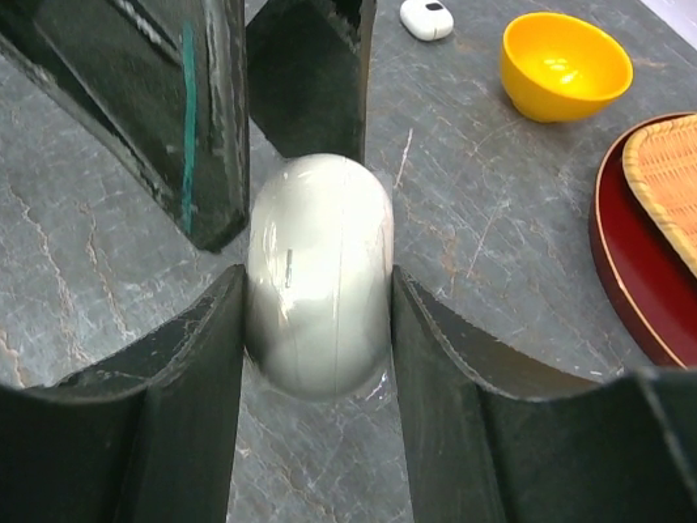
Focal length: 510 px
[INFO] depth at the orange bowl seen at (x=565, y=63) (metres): 0.466
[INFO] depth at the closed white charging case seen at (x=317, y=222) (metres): 0.133
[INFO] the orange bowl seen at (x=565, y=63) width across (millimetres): 113
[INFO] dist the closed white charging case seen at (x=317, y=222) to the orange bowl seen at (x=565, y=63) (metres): 0.424
